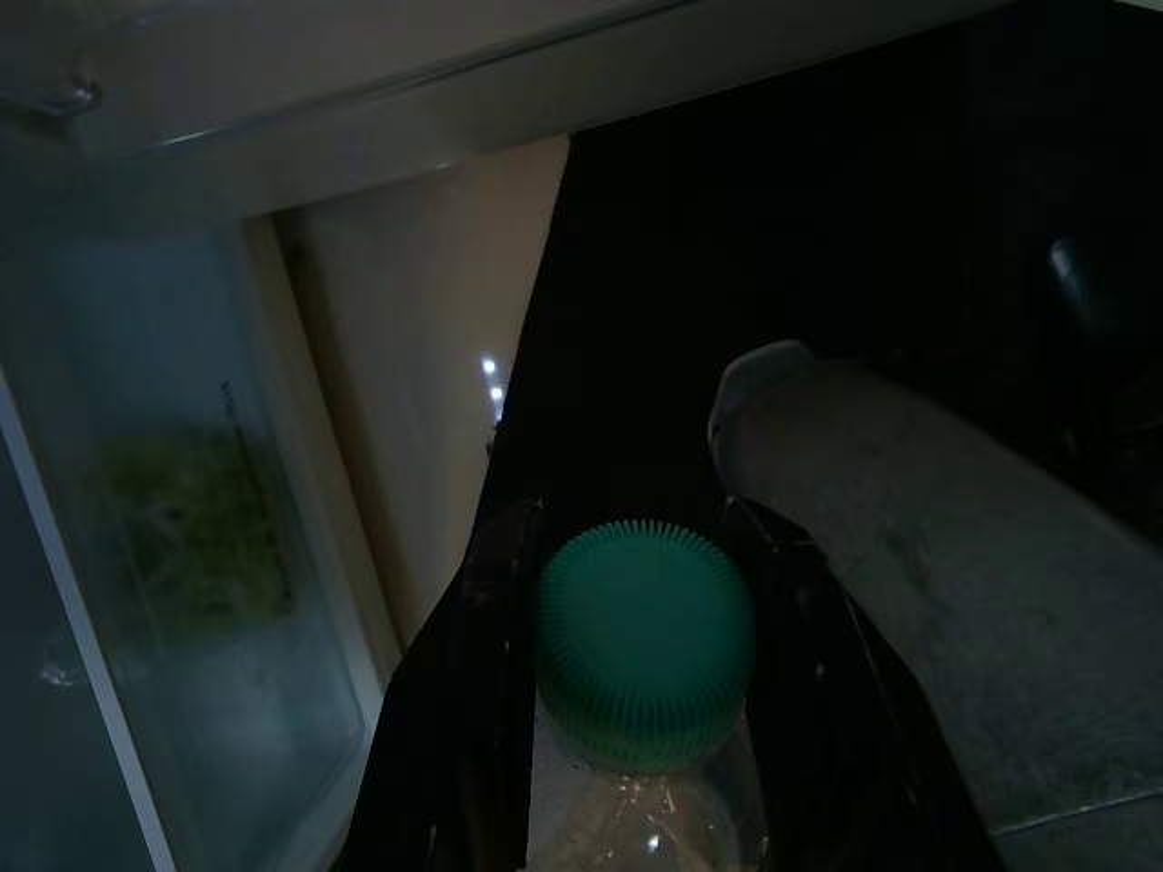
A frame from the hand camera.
The real-world width of the ribbed green cap at (644,607) is close to 26 mm.
The distance between the lens and the ribbed green cap at (644,607) is 89 mm.
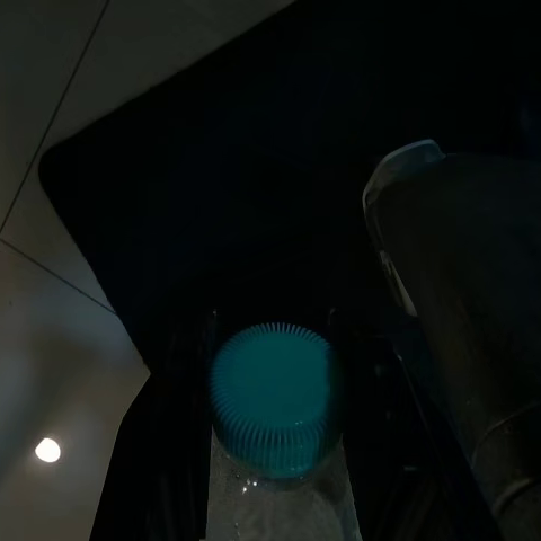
The real-world width of the ribbed teal cap at (274,374) is close to 24 mm.
The distance between the lens and the ribbed teal cap at (274,374) is 89 mm.
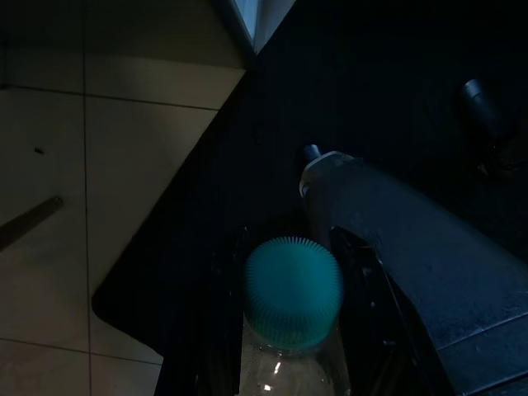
The distance between the lens and the ribbed teal cap at (294,282) is 86 mm.
